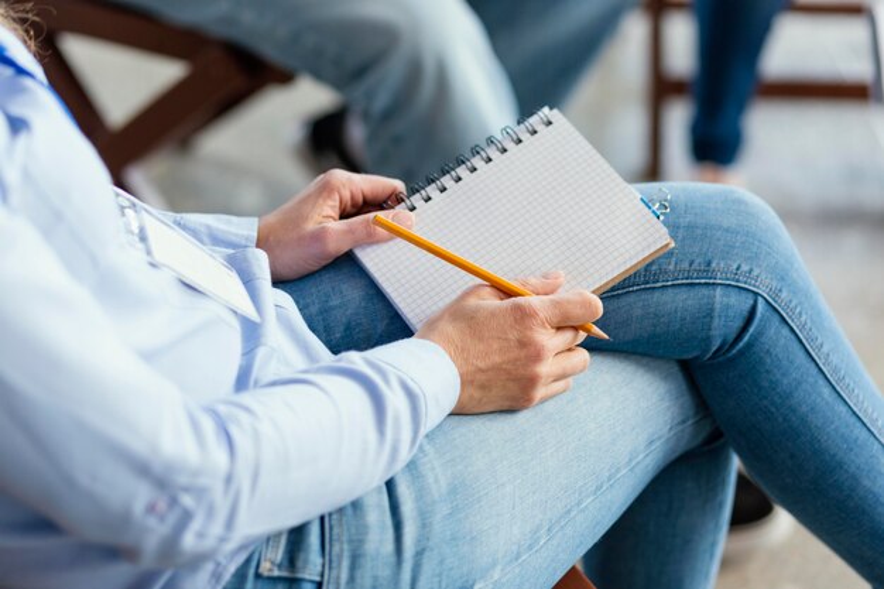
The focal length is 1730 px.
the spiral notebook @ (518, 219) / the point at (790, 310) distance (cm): 18.5
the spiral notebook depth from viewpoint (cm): 113.5
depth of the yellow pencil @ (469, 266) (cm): 108.1
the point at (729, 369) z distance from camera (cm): 112.3
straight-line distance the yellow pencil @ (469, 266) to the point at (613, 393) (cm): 12.4
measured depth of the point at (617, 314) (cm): 112.0
